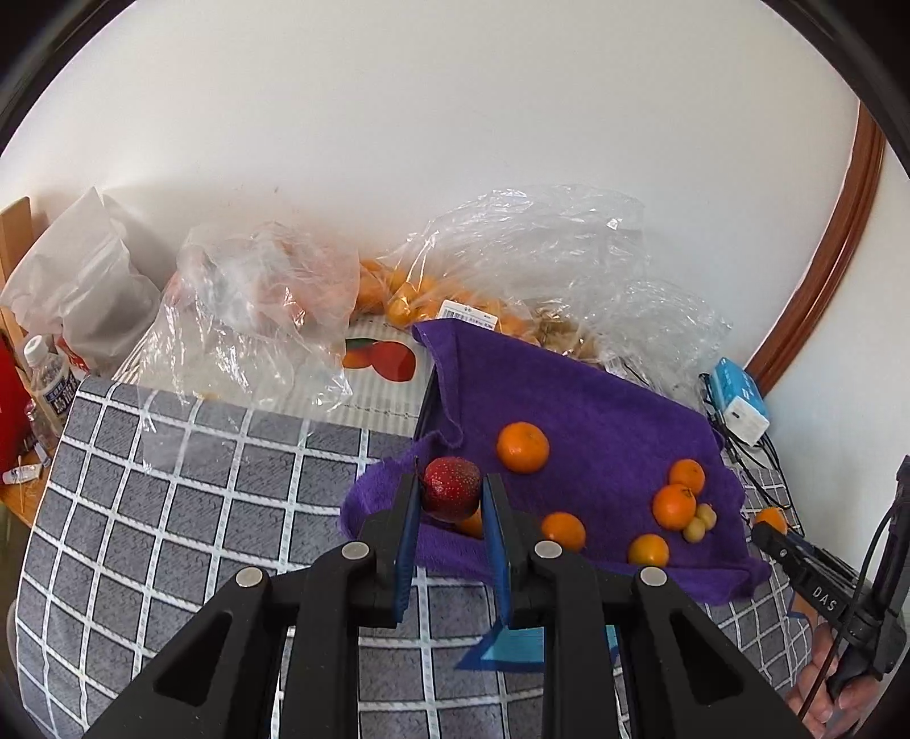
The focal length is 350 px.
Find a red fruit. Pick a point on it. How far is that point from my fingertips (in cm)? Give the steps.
Where the fingertips would meet: pixel (448, 486), depth ≈ 13.1 cm
Red fruit: pixel (450, 496), depth ≈ 10.7 cm
Forward = object depth − fingertip depth = 10.7 − 13.1 = -2.4 cm
Right of the fingertips ≈ 0.0 cm
Down from the fingertips ≈ -0.3 cm
Total distance = √(forward² + right² + down²) = √((-2.4)² + 0.0² + (-0.3)²) = 2.4 cm
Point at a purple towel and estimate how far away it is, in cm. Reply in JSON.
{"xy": [617, 437], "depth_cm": 31.9}
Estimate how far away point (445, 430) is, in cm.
24.9
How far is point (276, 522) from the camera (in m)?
0.183
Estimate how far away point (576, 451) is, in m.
0.291
